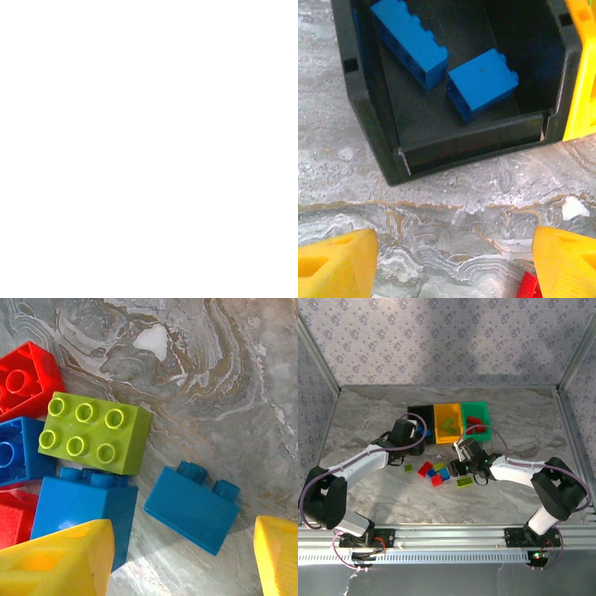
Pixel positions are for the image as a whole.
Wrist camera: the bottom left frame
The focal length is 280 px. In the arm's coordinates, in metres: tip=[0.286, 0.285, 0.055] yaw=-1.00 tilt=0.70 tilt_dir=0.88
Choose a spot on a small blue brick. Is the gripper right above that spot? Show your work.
Small blue brick: at (190, 507)
Going straight down, the gripper lands at: (188, 528)
Gap right in the picture ~ 0.002 m
Gap up in the picture ~ 0.007 m
Picture right, in the arm's axes = (cos(yaw), sin(yaw)) = (cos(-1.00), sin(-1.00)) = (0.540, -0.841)
Picture up, in the arm's axes = (-sin(yaw), cos(yaw)) = (0.841, 0.540)
Move = gap right * picture right + gap up * picture up = 0.002 * (0.540, -0.841) + 0.007 * (0.841, 0.540) = (0.007, 0.002) m
Target = tip + move = (0.286, 0.285) + (0.007, 0.002) = (0.293, 0.287) m
Length of the move = sqrt(0.007**2 + 0.002**2) = 0.007 m
Lined up (within 0.02 m)? 0.007 < 0.02, so yes
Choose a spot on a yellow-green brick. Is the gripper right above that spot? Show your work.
Yellow-green brick: at (96, 432)
Going straight down, the gripper lands at: (188, 528)
Gap right in the picture ~ -0.044 m
Gap up in the picture ~ 0.040 m
Picture right, in the arm's axes = (cos(yaw), sin(yaw)) = (cos(-1.00), sin(-1.00)) = (0.540, -0.841)
Picture up, in the arm's axes = (-sin(yaw), cos(yaw)) = (0.841, 0.540)
Move = gap right * picture right + gap up * picture up = -0.044 * (0.540, -0.841) + 0.040 * (0.841, 0.540) = (0.010, 0.059) m
Target = tip + move = (0.286, 0.285) + (0.010, 0.059) = (0.296, 0.344) m
Length of the move = sqrt(0.010**2 + 0.059**2) = 0.060 m
Lined up (within 0.02 m)? 0.060 >= 0.02, so no
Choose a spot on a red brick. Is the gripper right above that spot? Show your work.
Red brick: at (3, 387)
Going straight down, the gripper lands at: (188, 528)
Gap right in the picture ~ -0.102 m
Gap up in the picture ~ 0.069 m
Picture right, in the arm's axes = (cos(yaw), sin(yaw)) = (cos(-1.00), sin(-1.00)) = (0.540, -0.841)
Picture up, in the arm's axes = (-sin(yaw), cos(yaw)) = (0.841, 0.540)
Move = gap right * picture right + gap up * picture up = -0.102 * (0.540, -0.841) + 0.069 * (0.841, 0.540) = (0.003, 0.123) m
Target = tip + move = (0.286, 0.285) + (0.003, 0.123) = (0.289, 0.408) m
Length of the move = sqrt(0.003**2 + 0.123**2) = 0.123 m
Lined up (within 0.02 m)? 0.123 >= 0.02, so no
